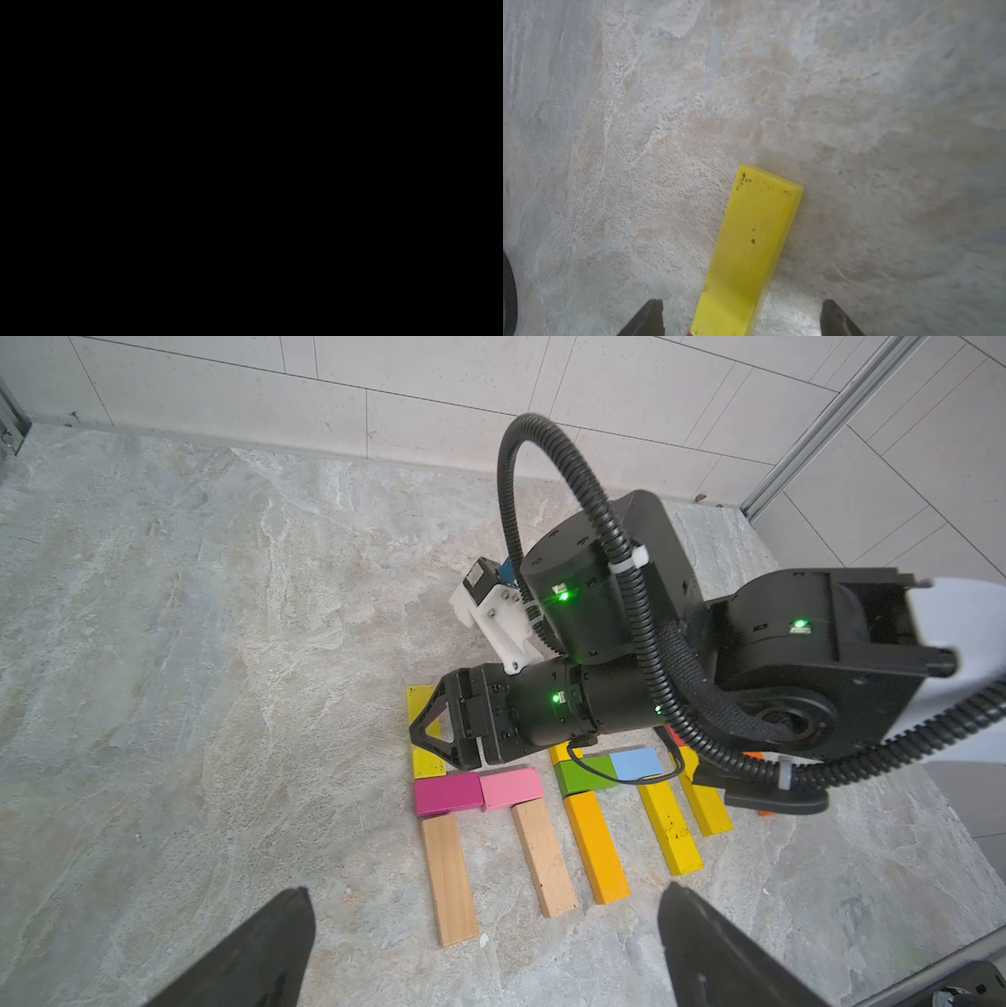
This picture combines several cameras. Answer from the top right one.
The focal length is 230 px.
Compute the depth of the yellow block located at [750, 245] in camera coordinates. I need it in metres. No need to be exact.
0.11 metres

